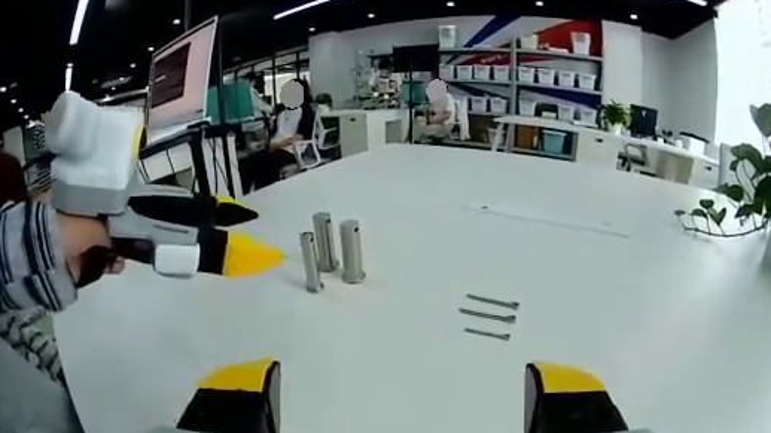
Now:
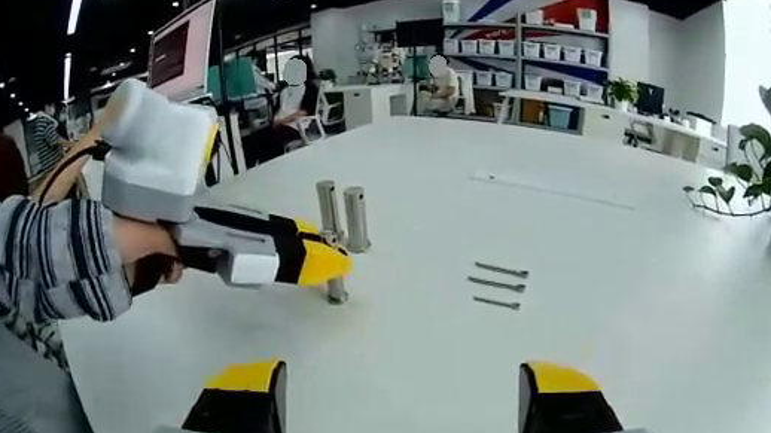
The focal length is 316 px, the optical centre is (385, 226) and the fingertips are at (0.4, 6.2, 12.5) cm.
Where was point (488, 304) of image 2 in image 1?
[478, 335]
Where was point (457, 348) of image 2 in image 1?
[449, 378]
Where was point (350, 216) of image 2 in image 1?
[345, 248]
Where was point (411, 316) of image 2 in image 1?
[404, 345]
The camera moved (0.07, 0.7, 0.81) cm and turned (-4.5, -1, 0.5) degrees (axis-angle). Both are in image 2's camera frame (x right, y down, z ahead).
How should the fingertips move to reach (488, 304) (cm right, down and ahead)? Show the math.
Same point in image 1: (478, 335)
Lens distortion: small
Without the rotation = (478, 335) rotated by (4.5, 1, -0.5) degrees = (483, 308)
Shift in x = 483 - 488 = -5 px, too small to triangulate
Estimated depth ≈ 24.2 cm
Right of the camera ≈ 8.4 cm
Down from the camera ≈ 6.3 cm
From the fingertips = (right, down, depth) - fingertips = (8.4, 6.3, 24.2) - (0.4, 6.2, 12.5) = (8.0, 0.1, 11.7) cm
Between the fingers? no
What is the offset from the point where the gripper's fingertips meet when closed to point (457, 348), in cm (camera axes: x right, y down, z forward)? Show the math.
Same point in image 1: (449, 378)
Lens distortion: too large to triangulate
Estimated depth ≈ 20.4 cm
Right of the camera ≈ 5.0 cm
Down from the camera ≈ 8.5 cm
From the fingertips = (right, down, depth) - fingertips = (5.0, 8.5, 20.4) - (0.4, 6.2, 12.5) = (4.6, 2.3, 7.9) cm
Between the fingers? no
